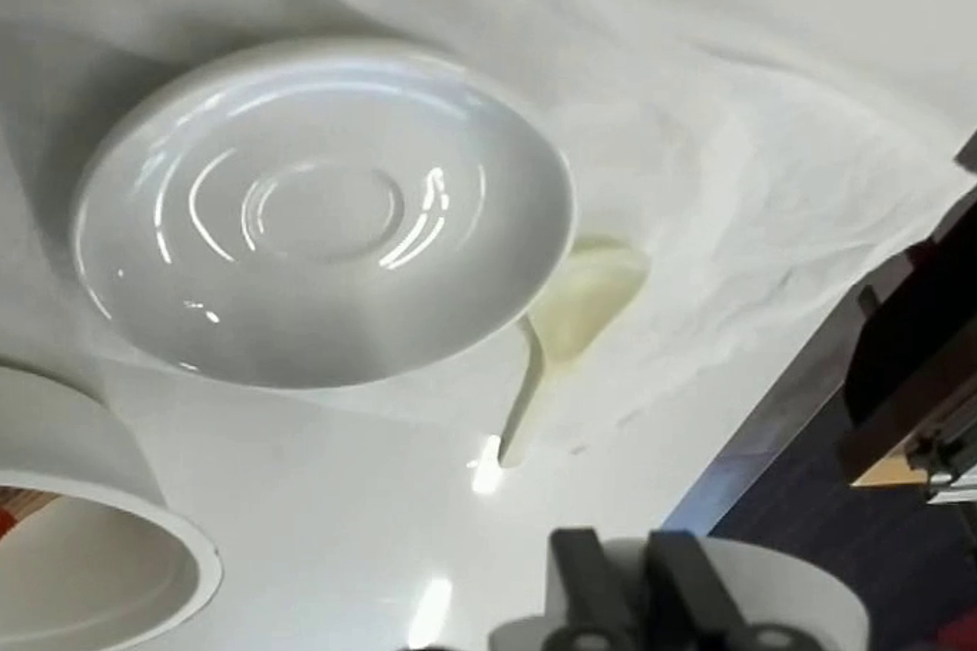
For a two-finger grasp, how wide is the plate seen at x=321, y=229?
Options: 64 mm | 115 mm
115 mm
